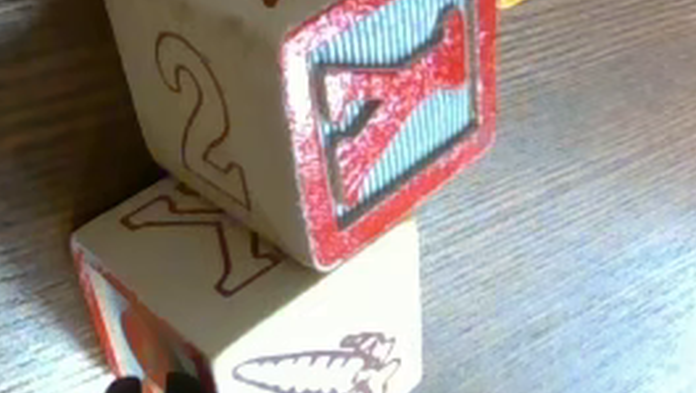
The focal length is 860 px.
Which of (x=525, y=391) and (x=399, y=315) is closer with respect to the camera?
(x=399, y=315)

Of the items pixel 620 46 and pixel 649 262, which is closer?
pixel 620 46

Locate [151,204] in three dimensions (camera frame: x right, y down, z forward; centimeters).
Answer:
(-2.5, 0.1, 10.5)

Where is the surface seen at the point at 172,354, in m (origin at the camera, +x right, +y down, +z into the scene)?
(-0.020, 0.018, 0.095)

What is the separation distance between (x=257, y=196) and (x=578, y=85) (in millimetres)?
107

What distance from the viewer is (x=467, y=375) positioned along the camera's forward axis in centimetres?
20.0

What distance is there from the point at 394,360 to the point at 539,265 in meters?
0.099

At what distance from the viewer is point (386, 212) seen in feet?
0.319

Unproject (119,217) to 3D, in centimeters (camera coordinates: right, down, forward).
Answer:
(-2.8, 0.3, 10.4)

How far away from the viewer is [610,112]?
0.647ft

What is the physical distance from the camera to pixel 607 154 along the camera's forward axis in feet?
0.671

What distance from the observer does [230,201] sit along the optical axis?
0.097 m

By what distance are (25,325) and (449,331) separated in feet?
0.335

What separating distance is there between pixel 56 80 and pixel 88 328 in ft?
0.121

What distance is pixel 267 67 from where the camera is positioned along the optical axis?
7.8 cm

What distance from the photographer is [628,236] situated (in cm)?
23.2

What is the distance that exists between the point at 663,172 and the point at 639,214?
0.012m

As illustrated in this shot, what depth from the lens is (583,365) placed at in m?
0.245

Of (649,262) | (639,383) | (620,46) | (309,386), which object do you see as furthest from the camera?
(639,383)

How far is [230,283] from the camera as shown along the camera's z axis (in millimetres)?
94

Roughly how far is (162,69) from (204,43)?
11 mm

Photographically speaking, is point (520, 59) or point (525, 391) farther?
point (525, 391)

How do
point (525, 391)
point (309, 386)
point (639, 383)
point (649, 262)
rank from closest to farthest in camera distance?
point (309, 386) → point (525, 391) → point (649, 262) → point (639, 383)
